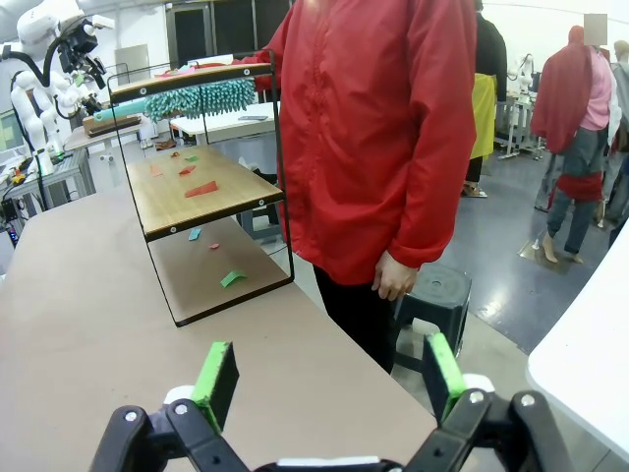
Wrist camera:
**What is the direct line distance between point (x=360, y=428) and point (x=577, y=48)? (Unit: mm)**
My estimate is 2213 millimeters.

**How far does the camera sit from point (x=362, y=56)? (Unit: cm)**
The camera is 50.8 centimeters from point (x=362, y=56).

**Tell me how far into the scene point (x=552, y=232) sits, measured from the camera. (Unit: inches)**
It's 74.8 inches away.

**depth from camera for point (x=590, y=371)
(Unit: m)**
0.368 meters or so.

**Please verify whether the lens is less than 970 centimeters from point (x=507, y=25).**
yes

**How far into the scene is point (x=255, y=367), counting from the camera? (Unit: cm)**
It's 43.6 centimeters away.

